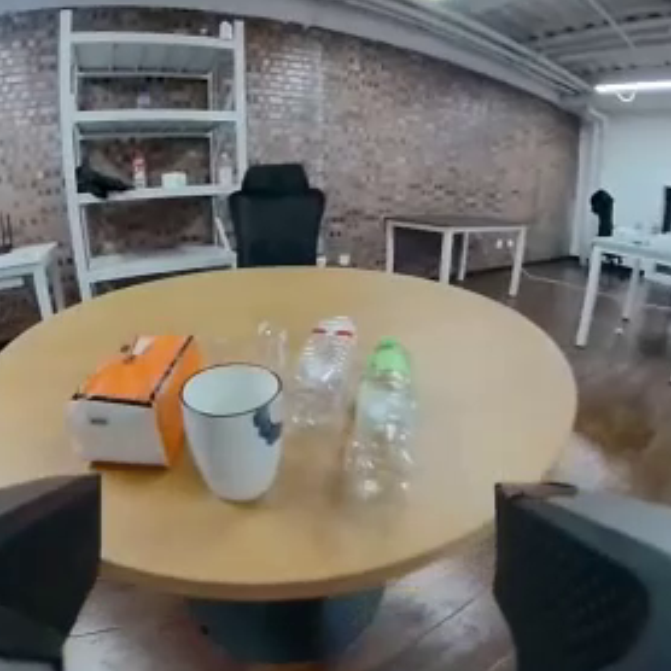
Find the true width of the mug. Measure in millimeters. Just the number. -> 70
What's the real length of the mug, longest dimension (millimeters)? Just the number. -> 112
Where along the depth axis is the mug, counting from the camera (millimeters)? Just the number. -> 239
